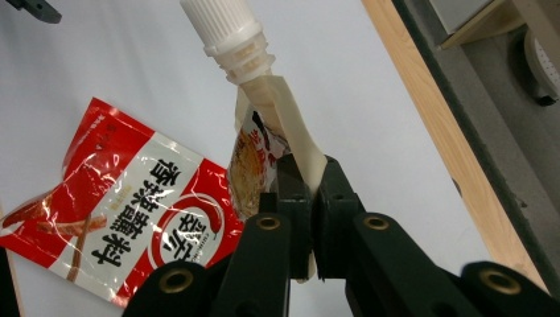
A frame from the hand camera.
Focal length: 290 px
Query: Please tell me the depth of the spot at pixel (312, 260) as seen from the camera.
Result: 8.5cm.
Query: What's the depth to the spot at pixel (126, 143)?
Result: 28.5cm.
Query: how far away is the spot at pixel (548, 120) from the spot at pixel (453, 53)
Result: 61.1cm.
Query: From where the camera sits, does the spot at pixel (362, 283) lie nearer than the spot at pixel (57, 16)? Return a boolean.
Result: True
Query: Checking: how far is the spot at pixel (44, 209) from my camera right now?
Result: 24.3cm.
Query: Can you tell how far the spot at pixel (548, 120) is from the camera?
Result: 146.4cm.
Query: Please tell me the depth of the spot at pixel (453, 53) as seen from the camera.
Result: 142.5cm.
